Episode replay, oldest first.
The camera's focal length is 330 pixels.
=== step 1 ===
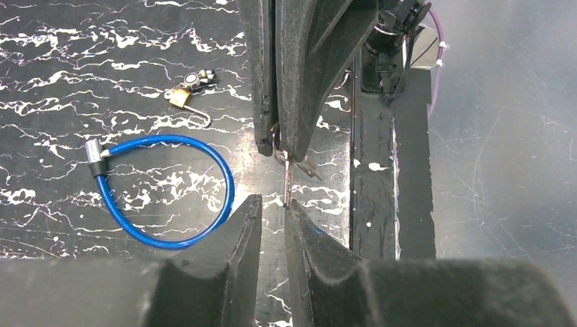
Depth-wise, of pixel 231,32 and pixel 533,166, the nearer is pixel 533,166.
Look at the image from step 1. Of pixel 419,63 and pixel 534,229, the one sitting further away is pixel 419,63.
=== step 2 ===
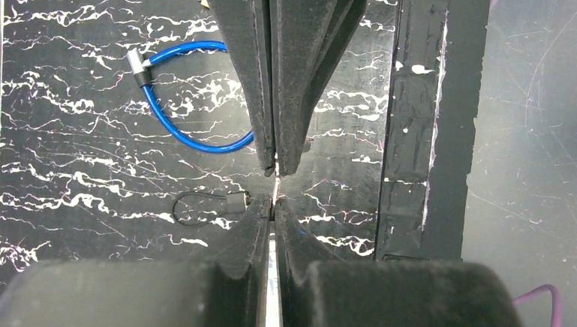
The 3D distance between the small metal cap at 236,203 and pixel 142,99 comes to 24.5 centimeters.
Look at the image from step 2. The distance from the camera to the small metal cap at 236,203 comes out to 50.7 centimeters.
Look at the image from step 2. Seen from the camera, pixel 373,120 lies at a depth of 49.1 centimeters.
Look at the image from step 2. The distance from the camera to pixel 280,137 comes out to 11.8 centimeters.
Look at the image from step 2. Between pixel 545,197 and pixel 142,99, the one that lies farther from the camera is pixel 142,99.
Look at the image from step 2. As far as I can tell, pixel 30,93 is 57.8 centimeters from the camera.
